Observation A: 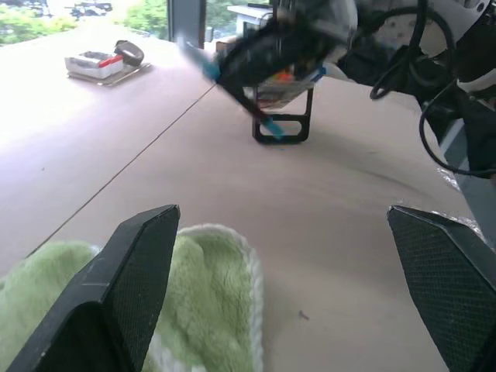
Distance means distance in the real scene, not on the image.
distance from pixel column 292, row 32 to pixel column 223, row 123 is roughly 20.7 centimeters
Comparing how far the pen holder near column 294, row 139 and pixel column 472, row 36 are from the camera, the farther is the pen holder near column 294, row 139.
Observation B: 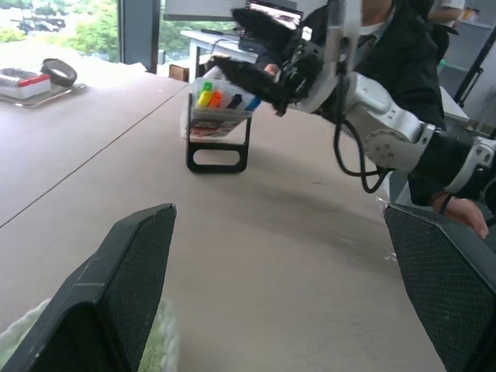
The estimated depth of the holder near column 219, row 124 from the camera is 36.0 centimeters.
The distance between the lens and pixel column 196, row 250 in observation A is 20.1 centimeters.
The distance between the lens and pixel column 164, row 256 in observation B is 9.1 centimeters.
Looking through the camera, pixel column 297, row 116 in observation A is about 39.1 centimeters away.
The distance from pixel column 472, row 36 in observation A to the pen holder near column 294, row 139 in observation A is 20.3 centimeters.
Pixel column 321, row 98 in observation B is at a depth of 28.4 centimeters.
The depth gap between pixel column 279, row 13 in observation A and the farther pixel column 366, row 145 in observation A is 19.3 centimeters.
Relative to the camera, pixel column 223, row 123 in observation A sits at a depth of 41.1 centimeters.
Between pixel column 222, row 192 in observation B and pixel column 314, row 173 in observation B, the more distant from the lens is pixel column 314, row 173 in observation B.
